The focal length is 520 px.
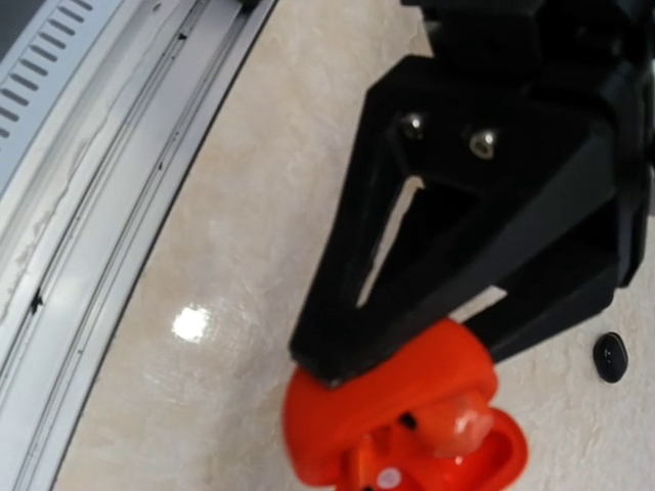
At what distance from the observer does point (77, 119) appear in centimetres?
28.5

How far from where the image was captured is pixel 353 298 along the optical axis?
0.391ft

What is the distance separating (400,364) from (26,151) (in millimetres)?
256

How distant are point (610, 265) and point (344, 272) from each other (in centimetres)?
7.0

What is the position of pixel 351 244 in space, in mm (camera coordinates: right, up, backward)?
(7, 0, -123)

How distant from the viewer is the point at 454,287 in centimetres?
10.4

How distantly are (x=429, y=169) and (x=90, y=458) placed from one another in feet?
0.818

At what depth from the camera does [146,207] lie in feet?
0.993

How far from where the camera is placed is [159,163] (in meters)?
0.310

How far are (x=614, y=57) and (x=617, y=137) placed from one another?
0.056 feet

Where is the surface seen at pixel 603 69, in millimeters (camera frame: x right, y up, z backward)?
(59, 37, -98)

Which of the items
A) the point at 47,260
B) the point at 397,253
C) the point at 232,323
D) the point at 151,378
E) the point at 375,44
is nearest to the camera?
the point at 397,253

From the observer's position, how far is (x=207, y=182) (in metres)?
0.325

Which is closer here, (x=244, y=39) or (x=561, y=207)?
(x=561, y=207)

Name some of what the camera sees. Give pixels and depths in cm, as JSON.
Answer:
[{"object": "case", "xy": [389, 419], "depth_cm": 10.0}, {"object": "small black earbud", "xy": [609, 357], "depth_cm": 51.5}]

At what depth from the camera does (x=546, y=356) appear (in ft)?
1.581

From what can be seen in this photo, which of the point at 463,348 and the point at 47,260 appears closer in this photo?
the point at 463,348

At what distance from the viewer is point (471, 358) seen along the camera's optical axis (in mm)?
103
